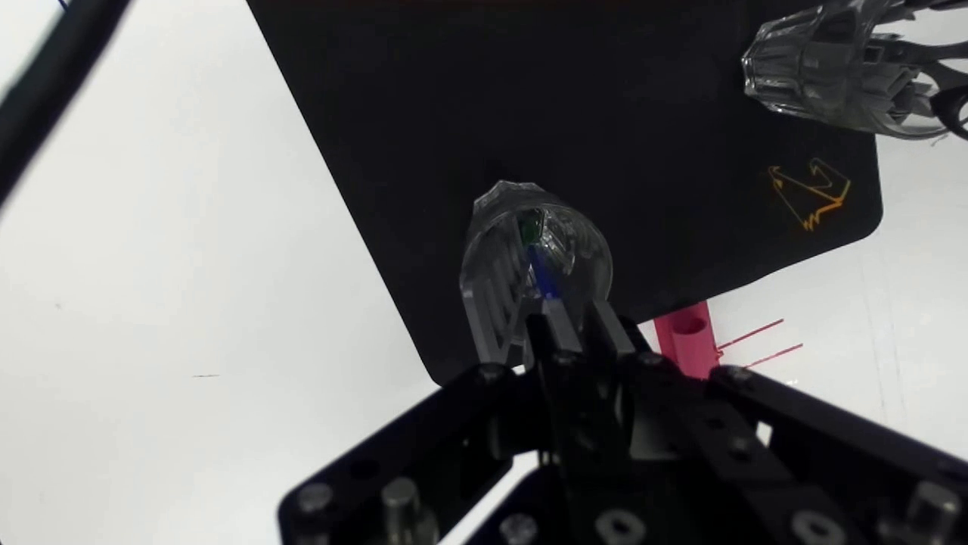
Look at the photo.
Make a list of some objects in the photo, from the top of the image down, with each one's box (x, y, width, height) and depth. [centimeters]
1. black mat: [249, 0, 633, 383]; 38.5 cm
2. clear plastic cup: [742, 0, 226, 139]; 28.7 cm

